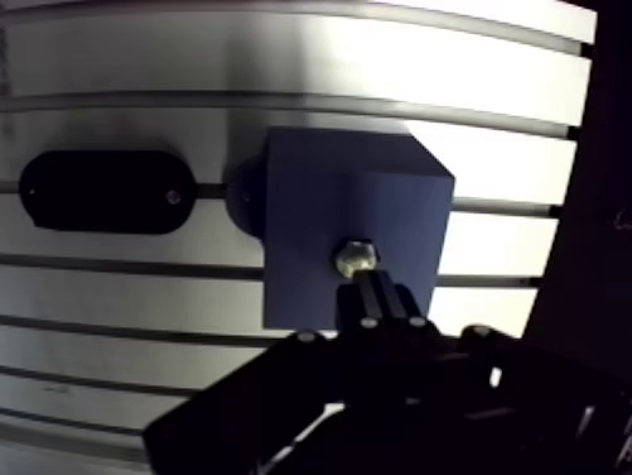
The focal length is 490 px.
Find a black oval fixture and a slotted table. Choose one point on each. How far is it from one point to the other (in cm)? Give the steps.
Black oval fixture: at (106, 190), depth ≈ 24.6 cm
Slotted table: at (131, 65), depth ≈ 22.6 cm
Difference across the image ≈ 6.5 cm
Depth difference = 24.6 - 22.6 = 2.0 cm
Distance = sqrt(difference across the image^2 + depth difference^2) = sqrt(6.5^2 + 2.0^2) = 6.8 cm
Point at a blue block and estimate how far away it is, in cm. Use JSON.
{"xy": [352, 228], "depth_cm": 19.0}
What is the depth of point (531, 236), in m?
0.270
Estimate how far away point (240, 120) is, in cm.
24.1
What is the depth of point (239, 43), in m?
0.223
